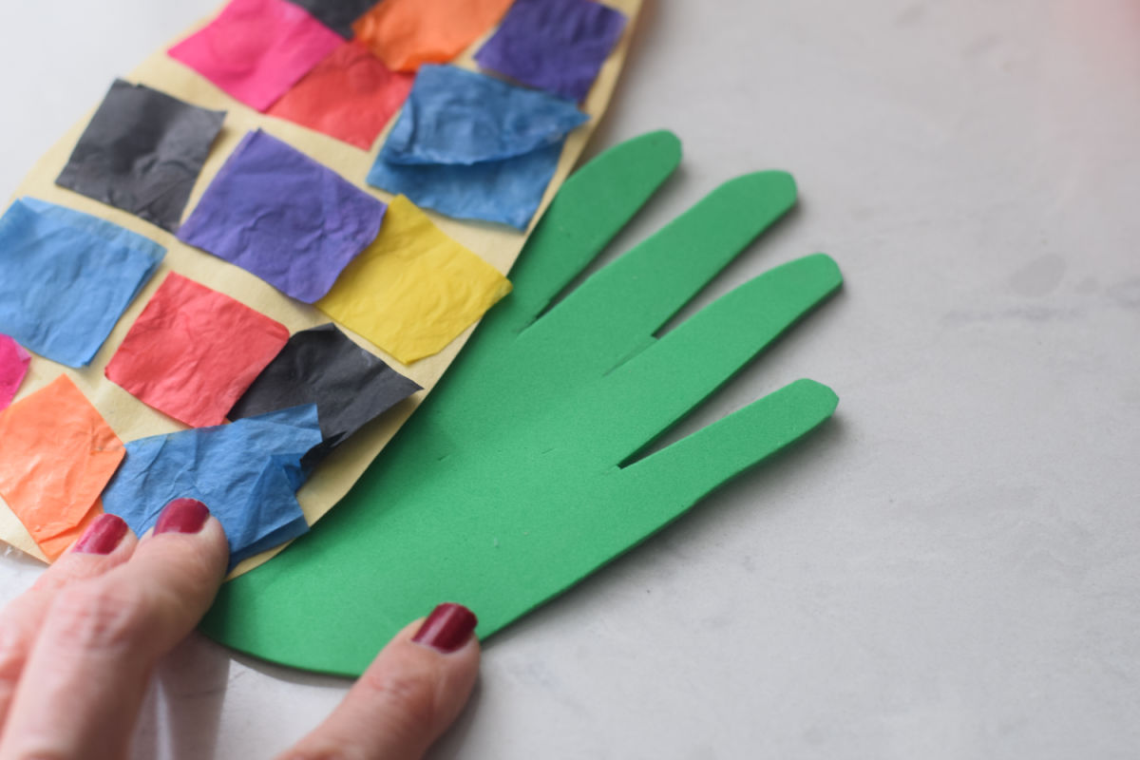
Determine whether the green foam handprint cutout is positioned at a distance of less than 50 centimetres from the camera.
Yes

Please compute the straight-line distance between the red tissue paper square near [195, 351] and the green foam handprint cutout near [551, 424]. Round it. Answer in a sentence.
Going straight from the red tissue paper square near [195, 351] to the green foam handprint cutout near [551, 424] covers 7 centimetres.

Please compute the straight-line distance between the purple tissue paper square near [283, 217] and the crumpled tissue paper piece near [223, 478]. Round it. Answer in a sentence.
The 3D distance between the purple tissue paper square near [283, 217] and the crumpled tissue paper piece near [223, 478] comes to 6 centimetres.

